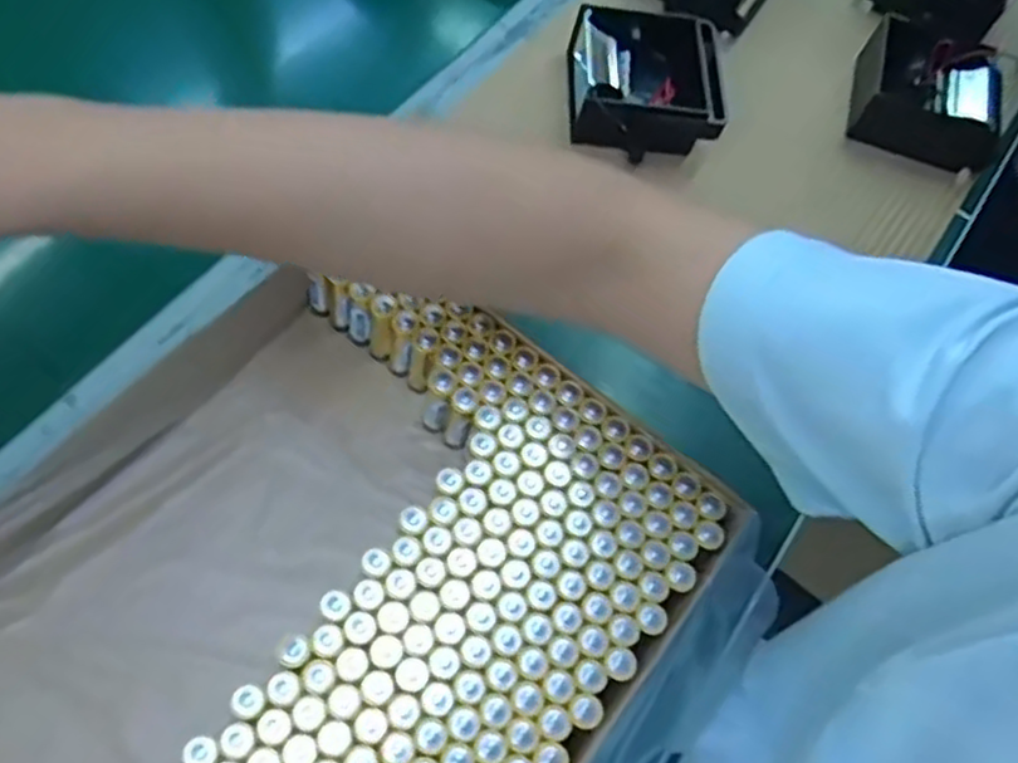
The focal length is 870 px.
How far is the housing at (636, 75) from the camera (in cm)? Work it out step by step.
Edges: (567, 84), (722, 85)
True span ≈ 10.0 cm
Apparent span = √((722 - 567)² + (85 - 84)²) = 155 px
Depth = focal length × true span / apparent span = 870 × 10.0 / 155 = 56.1 cm
